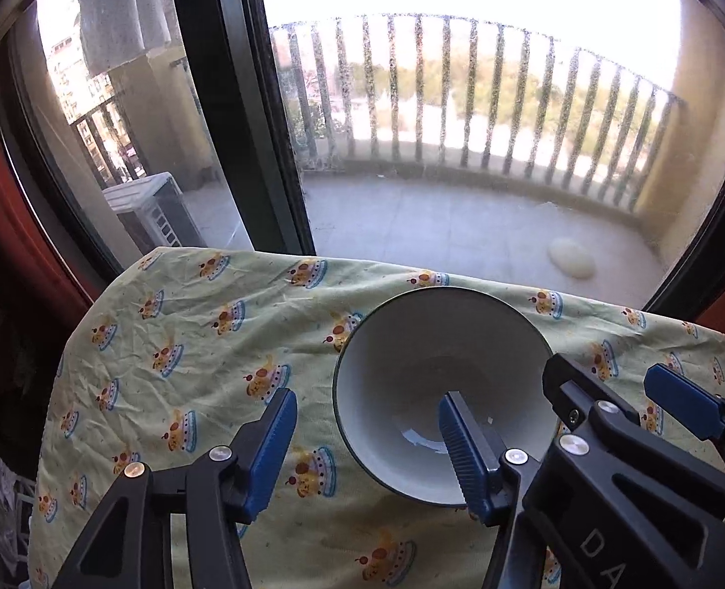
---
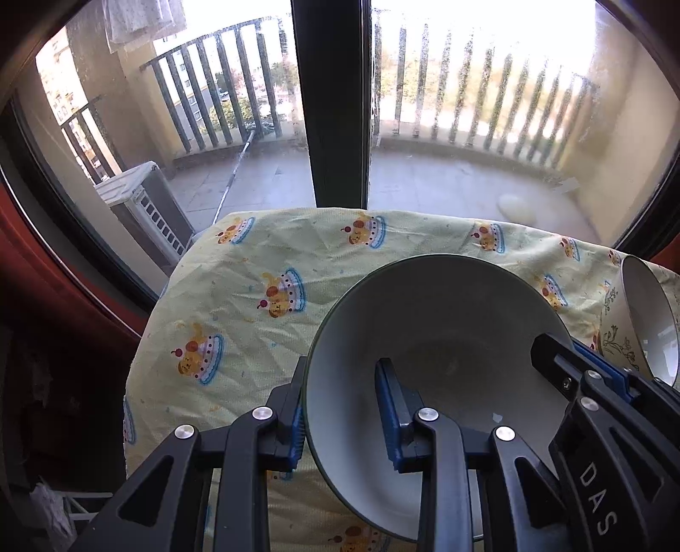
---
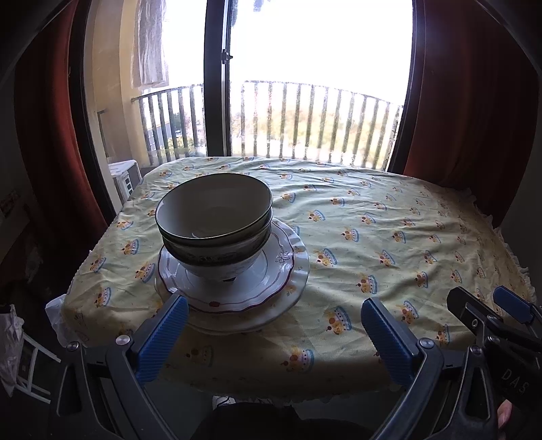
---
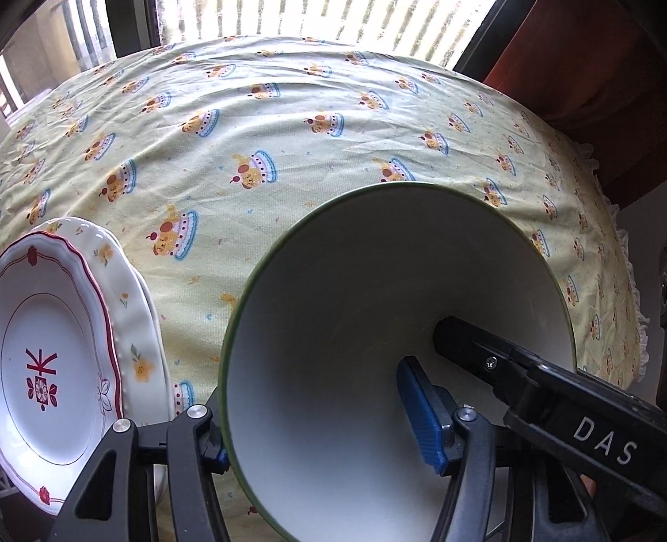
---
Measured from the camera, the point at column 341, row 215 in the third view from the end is 0.221 m away.
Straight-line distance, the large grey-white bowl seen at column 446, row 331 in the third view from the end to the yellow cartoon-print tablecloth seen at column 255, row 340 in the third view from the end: 0.121 m.
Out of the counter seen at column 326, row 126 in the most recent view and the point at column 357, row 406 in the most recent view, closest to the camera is the point at column 357, row 406 in the most recent view.
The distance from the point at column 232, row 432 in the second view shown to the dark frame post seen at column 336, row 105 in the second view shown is 0.319 m.
